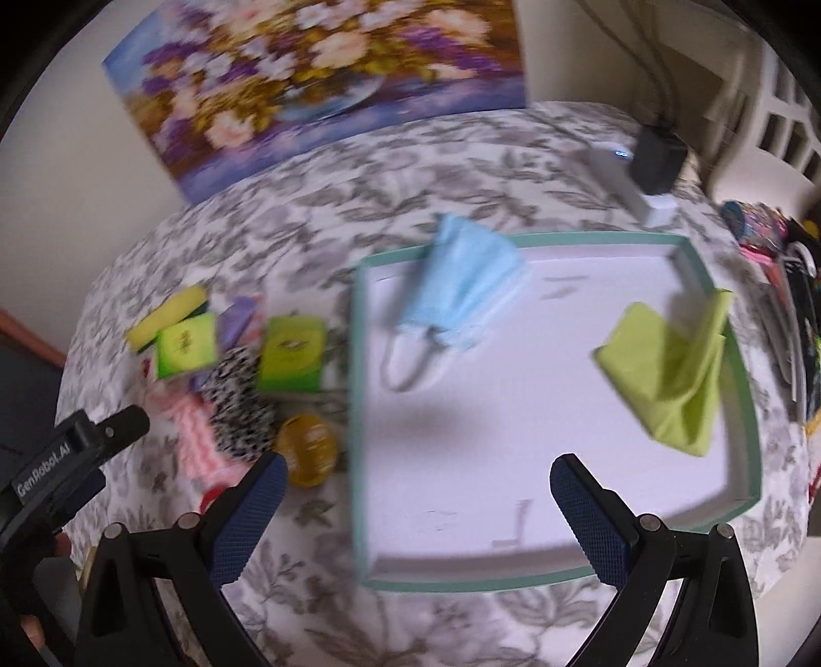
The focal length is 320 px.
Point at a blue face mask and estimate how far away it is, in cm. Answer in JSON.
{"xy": [474, 272], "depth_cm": 19.2}
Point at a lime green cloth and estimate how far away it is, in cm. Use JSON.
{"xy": [665, 376], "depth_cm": 17.5}
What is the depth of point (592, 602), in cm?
13.8
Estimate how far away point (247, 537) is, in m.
0.071
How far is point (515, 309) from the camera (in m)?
0.220
